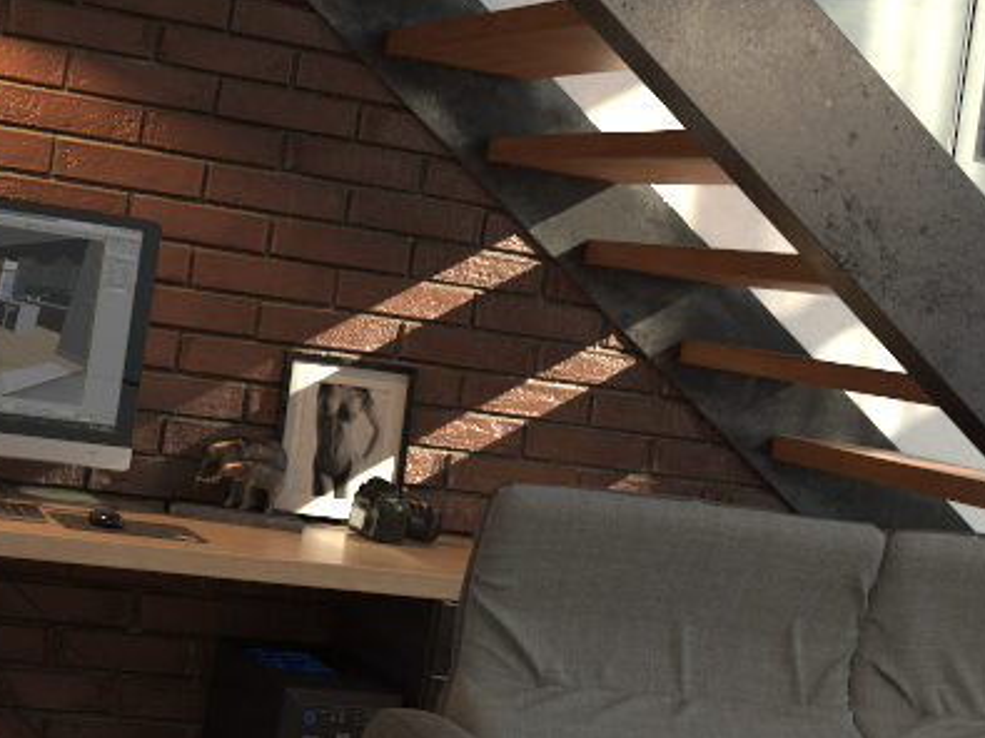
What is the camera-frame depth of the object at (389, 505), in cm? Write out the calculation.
Edge pixels: (353, 496), (435, 540)
Actual size across the view ≈ 17.8 cm
Apparent size = sqrt((435 - 353)^2 + (540 - 496)^2) = 93 px
Focal length ≈ 2210 px
Depth = focal length * actual size / apparent size = 2210 * 17.8 / 93 = 423.0 cm
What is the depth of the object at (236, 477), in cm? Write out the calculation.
Edge pixels: (169, 504), (303, 520)
Actual size across the view ≈ 25.4 cm
Apparent size = sqrt((303 - 169)^2 + (520 - 504)^2) = 135 px
Depth = focal length * actual size / apparent size = 2210 * 25.4 / 135 = 415.8 cm
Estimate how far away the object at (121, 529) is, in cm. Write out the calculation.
Edge pixels: (53, 519), (197, 534)
Actual size across the view ≈ 25.0 cm
Apparent size = sqrt((197 - 53)^2 + (534 - 519)^2) = 145 px
Depth = focal length * actual size / apparent size = 2210 * 25.0 / 145 = 381.0 cm
